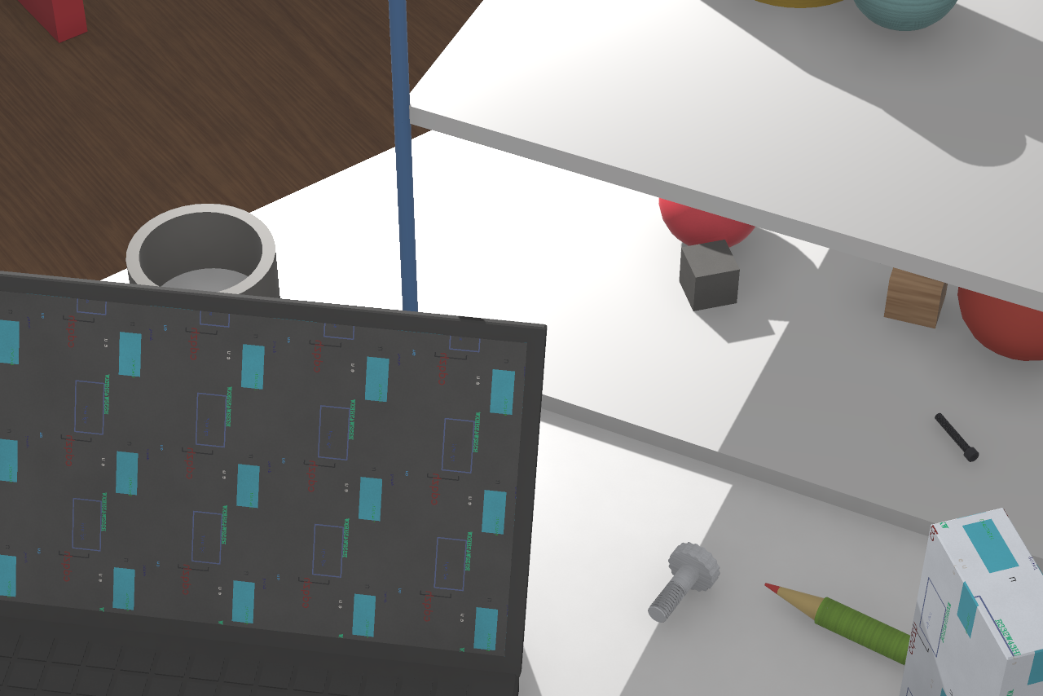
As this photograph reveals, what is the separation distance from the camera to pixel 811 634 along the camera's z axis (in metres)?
1.321

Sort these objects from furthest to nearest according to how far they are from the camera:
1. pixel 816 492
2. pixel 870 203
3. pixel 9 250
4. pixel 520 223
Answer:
pixel 9 250 → pixel 520 223 → pixel 816 492 → pixel 870 203

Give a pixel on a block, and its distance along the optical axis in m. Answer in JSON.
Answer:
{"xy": [709, 275], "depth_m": 1.469}

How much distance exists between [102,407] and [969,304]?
0.518m

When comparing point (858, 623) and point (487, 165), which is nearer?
point (858, 623)

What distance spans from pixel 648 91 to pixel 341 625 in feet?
1.118

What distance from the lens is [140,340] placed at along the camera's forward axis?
1.262 meters

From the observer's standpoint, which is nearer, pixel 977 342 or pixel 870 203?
pixel 870 203

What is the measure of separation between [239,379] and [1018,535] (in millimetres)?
410

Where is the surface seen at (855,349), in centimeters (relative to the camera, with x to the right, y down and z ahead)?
(20.5, 0.1, 146.4)

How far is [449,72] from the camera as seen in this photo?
1.347 metres

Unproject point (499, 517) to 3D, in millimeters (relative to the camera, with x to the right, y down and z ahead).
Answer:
(-11, 90, 1263)

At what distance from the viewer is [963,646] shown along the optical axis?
1.153 meters

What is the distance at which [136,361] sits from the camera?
126.5 cm

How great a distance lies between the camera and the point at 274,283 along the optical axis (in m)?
1.477

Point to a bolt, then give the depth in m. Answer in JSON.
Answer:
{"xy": [957, 438], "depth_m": 1.402}

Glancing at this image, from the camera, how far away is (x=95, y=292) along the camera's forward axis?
49.55 inches

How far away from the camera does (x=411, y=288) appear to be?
1.419 meters

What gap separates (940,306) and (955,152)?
198 mm
